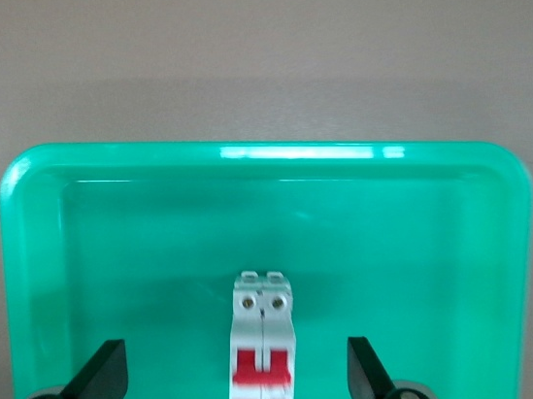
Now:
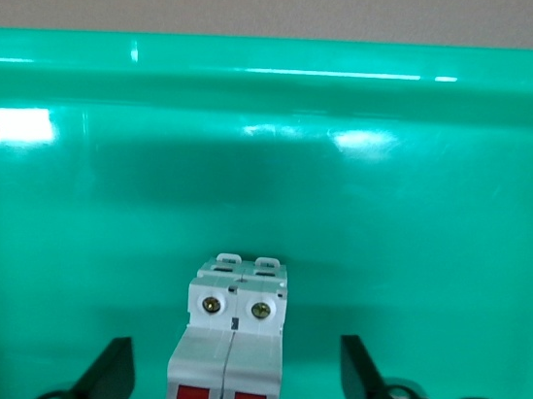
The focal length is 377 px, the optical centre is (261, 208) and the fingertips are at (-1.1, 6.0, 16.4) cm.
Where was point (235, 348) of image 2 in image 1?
[266, 325]
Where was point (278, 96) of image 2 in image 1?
[273, 171]
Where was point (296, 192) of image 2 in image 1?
[288, 228]
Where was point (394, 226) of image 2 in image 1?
[353, 245]
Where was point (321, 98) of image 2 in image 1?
[300, 171]
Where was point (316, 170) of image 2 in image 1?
[300, 213]
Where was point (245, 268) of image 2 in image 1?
[261, 279]
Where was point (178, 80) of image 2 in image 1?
[210, 166]
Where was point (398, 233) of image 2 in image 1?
[355, 249]
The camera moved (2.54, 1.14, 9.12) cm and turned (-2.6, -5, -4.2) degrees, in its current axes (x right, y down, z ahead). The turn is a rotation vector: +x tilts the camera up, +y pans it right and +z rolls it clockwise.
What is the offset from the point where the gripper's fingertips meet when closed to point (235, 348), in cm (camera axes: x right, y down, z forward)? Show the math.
Match in image 1: (266, 325)
Lens distortion: small
With the camera's turn undone = (266, 325) rotated by (2.6, 5, 4.2) degrees = (291, 308)
Shift in x = 291 − 235 = 56 px
Pixels from centre = 291 − 261 = 30 px
Depth = (focal length × move right − pixels from centre × move ahead) / shift = (377 × 2.54 − 30 × 9.12) / 56 = (957.58 − 273.6) / 56 = 683.98 / 56 = 12.2 cm
Right of the camera = (x − centre x) × depth / focal length = (235 − 261) × 12.2 / 377 = -0.8 cm
Down from the camera = (y − centre y) × depth / focal length = (348 − 208) × 12.2 / 377 = 4.5 cm
Offset = (right, down, depth) − fingertips = (-0.8, 4.5, 12.2) − (-1.1, 6.0, 16.4) = (0.3, -1.5, -4.2) cm
Between the fingers? no
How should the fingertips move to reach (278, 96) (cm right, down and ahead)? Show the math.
Match in image 1: (273, 171)
Lens distortion: small
With the camera's turn undone = (273, 171) rotated by (2.6, 5, 4.2) degrees = (310, 156)
Shift in y = 156 − 96 = 60 px
Pixels from centre = 156 − 208 = -52 px
Depth = (focal length × move down − pixels from centre × move ahead) / shift = (377 × 1.14 − (-52) × 9.12) / 60 = (429.78 − (-474.24)) / 60 = 904.02 / 60 = 15.1 cm
Right of the camera = (x − centre x) × depth / focal length = (278 − 261) × 15.1 / 377 = 0.7 cm
Down from the camera = (y − centre y) × depth / focal length = (96 − 208) × 15.1 / 377 = -4.5 cm
Offset = (right, down, depth) − fingertips = (0.7, -4.5, 15.1) − (-1.1, 6.0, 16.4) = (1.8, -10.5, -1.3) cm
Between the fingers? no
